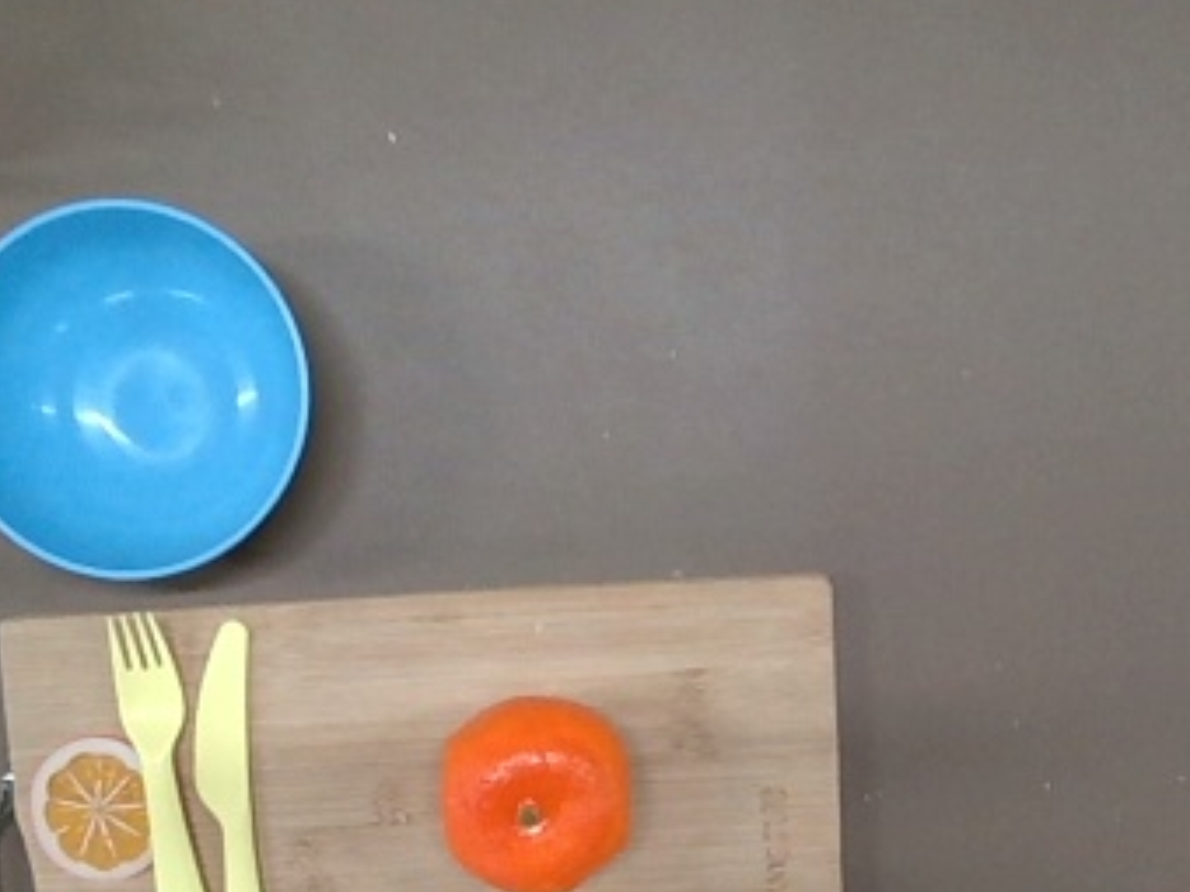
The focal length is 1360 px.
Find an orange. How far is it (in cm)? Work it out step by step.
Position in the image: (540, 764)
Endpoints: (442, 797), (631, 797)
Span in the image = 631 - 442 = 189 px
True span ≈ 6.8 cm
Depth = focal length × true span / span in the image = 1360 × 6.8 / 189 = 48.9 cm
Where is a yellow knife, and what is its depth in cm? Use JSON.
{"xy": [218, 722], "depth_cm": 53.7}
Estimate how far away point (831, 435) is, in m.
0.541
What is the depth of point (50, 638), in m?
0.536
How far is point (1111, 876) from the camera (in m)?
0.560
